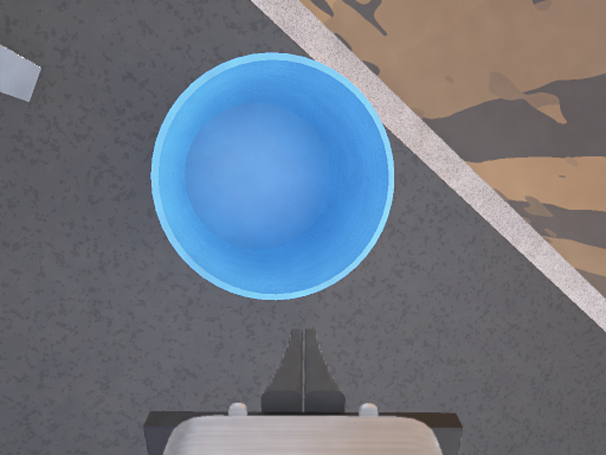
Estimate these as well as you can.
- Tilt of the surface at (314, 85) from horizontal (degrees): 90
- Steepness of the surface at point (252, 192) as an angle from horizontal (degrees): 0
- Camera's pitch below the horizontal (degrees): 75
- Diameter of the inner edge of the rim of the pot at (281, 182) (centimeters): 13.1
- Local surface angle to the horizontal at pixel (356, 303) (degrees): 0
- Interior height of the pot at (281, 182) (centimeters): 11.9
